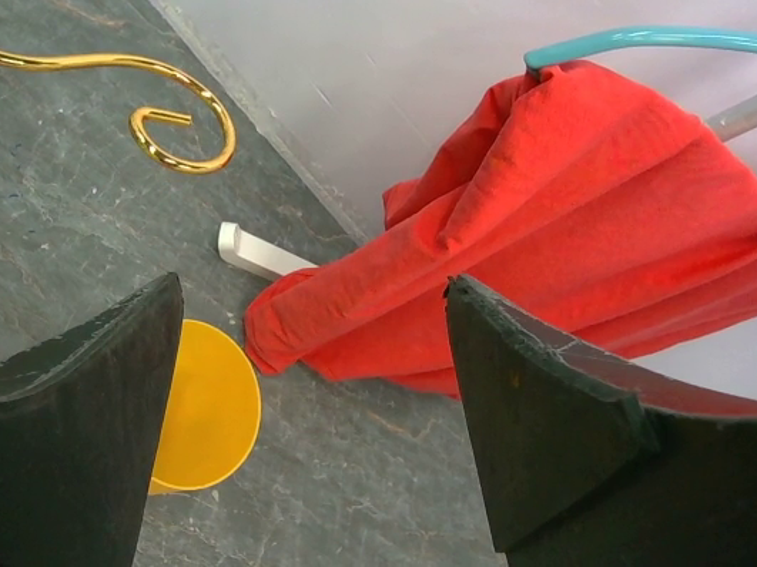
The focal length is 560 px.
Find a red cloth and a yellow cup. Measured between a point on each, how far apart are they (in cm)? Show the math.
Red cloth: at (590, 200), depth ~ 33.9 cm
Yellow cup: at (213, 416), depth ~ 32.0 cm
Gap across the image ~ 26.0 cm
Depth gap = 33.9 - 32.0 = 1.9 cm
Total distance = sqrt(gap across the image**2 + depth gap**2) = sqrt(26.0**2 + 1.9**2) = 26.1 cm
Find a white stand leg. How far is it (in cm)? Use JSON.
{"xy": [248, 252], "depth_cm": 53.5}
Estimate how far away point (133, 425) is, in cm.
10.8
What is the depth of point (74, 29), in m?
0.535
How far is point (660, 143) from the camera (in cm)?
31.2
